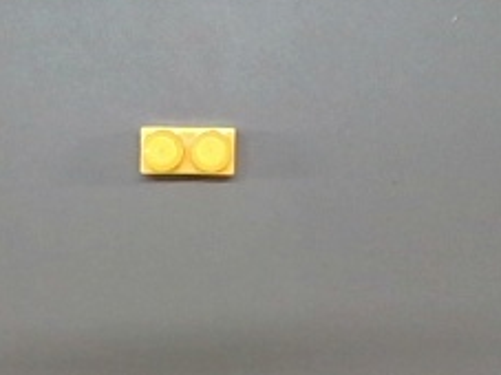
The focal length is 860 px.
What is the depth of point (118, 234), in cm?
61.0
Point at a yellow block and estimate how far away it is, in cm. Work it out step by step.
Pixel: (171, 151)
Edges: (142, 151), (235, 151)
Apparent span = 235 - 142 = 93 px
Physical span ≈ 6.0 cm
Depth = focal length * physical span / apparent span = 860 * 6.0 / 93 = 55.5 cm
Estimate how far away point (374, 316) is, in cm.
61.6
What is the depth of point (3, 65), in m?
0.592
